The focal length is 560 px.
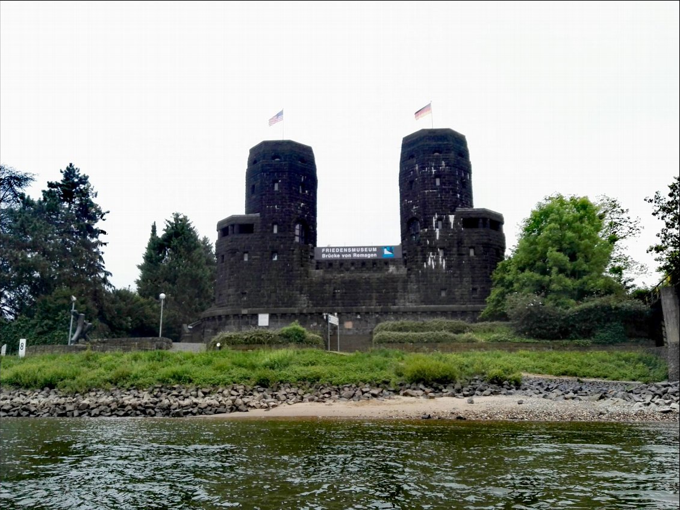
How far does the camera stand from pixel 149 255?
173ft

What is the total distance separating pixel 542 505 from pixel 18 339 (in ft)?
117

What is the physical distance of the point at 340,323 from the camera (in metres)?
37.6

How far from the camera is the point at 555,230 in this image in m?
31.1

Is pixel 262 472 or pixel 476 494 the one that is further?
pixel 262 472

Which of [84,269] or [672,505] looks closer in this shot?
[672,505]

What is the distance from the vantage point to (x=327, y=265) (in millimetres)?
39000

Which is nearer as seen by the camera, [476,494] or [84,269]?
[476,494]

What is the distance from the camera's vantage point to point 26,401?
20634mm

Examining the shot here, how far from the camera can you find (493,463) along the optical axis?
8.81 metres

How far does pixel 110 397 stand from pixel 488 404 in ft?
44.3

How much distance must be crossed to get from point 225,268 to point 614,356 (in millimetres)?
25145

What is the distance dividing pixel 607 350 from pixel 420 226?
614 inches

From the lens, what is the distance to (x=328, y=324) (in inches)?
1358

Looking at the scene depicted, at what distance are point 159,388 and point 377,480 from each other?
15.5 m

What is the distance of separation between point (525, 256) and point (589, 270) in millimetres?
3476

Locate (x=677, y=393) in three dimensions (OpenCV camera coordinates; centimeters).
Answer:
(1040, 427, 1724)

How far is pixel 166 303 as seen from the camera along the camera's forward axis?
48086mm

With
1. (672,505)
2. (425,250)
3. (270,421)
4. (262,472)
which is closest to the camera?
(672,505)

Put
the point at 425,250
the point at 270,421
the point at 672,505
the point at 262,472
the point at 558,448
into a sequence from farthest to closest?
the point at 425,250 > the point at 270,421 > the point at 558,448 > the point at 262,472 > the point at 672,505

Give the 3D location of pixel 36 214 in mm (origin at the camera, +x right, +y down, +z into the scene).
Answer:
(-20790, -2763, 38270)

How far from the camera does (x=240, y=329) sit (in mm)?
36840

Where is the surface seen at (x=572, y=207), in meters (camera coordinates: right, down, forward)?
(13.67, -2.80, 32.88)
